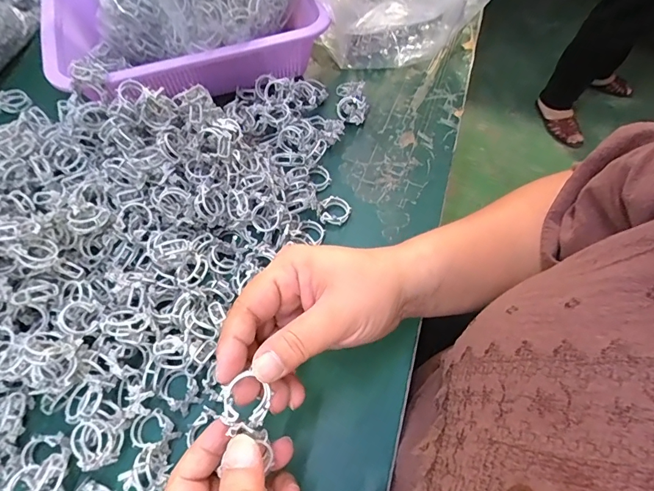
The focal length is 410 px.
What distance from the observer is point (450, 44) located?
0.479 metres

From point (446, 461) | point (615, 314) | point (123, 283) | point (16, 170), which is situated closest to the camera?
point (615, 314)

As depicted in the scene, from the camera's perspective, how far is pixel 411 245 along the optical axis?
0.263 metres

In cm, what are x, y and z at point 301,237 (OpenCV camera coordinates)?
(-2.2, -0.6, 34.8)

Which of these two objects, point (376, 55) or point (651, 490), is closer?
point (651, 490)

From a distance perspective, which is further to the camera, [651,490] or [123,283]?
[123,283]

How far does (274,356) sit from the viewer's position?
0.214 metres

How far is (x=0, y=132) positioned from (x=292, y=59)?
10.45 inches

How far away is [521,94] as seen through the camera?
4.901 feet

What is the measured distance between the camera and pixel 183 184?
1.121 ft

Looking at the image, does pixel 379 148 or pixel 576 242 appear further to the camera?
pixel 379 148

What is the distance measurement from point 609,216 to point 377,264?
14.1cm

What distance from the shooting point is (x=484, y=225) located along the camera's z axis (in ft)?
0.961

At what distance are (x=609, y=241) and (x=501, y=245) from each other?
0.251ft

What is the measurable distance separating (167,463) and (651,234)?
0.311 m

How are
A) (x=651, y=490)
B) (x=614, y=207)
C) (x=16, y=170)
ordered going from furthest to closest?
(x=16, y=170)
(x=614, y=207)
(x=651, y=490)

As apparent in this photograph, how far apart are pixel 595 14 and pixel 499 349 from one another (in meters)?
1.220

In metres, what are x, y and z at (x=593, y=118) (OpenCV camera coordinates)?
(0.891, -0.423, 1.387)

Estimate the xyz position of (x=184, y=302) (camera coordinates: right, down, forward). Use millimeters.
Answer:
(-104, 42, 303)

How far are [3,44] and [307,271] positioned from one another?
45.9 centimetres

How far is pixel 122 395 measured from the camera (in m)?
0.290

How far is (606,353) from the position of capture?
17.4 cm

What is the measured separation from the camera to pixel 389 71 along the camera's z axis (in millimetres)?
453
